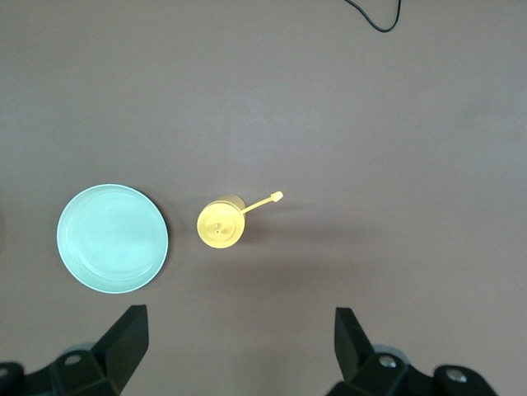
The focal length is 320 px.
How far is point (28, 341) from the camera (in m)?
0.609
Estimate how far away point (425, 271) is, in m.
0.601
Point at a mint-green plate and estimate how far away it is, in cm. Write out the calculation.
Location: (112, 234)
Edges: (57, 238), (167, 238)
Size in pixels = 167 - 57 = 110 px
Physical size: about 19.7 cm
Distance = focal length * physical size / size in pixels = 320 * 19.7 / 110 = 57.3 cm
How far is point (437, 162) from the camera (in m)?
0.582
